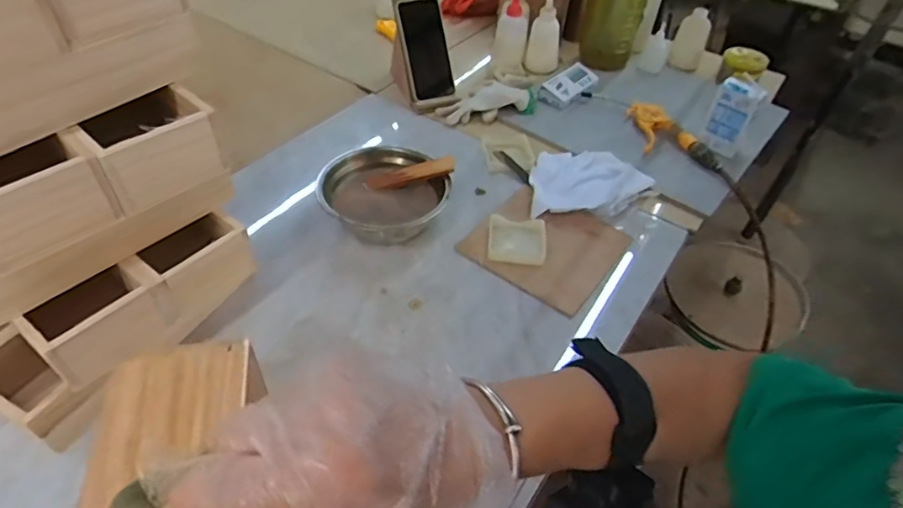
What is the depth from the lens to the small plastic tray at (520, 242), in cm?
73.5
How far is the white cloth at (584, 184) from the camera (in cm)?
82.3
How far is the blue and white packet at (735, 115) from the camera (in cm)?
88.8
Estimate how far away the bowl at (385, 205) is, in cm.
74.7
